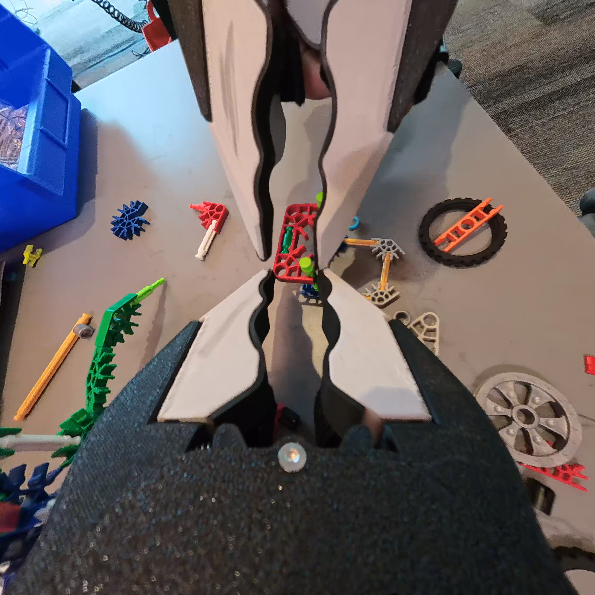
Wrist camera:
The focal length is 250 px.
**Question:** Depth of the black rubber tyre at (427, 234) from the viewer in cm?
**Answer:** 15.2

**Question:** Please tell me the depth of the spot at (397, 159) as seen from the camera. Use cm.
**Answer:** 18.1

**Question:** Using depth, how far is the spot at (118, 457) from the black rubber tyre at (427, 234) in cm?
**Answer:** 17.0

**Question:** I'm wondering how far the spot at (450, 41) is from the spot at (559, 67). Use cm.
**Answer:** 46.3

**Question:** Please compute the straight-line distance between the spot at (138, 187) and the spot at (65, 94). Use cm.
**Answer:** 14.1

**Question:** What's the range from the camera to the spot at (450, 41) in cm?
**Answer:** 115.5

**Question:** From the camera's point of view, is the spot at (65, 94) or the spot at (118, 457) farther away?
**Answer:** spot at (65, 94)

